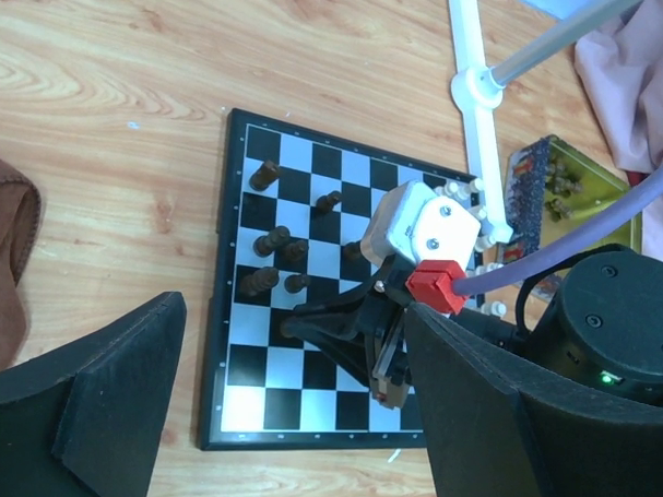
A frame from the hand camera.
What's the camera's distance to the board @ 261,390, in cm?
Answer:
36
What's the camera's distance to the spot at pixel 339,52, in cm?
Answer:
50
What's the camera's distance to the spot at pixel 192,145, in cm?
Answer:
40
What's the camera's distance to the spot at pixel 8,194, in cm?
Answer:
29
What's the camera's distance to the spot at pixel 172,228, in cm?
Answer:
37
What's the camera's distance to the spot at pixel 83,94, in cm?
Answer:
36
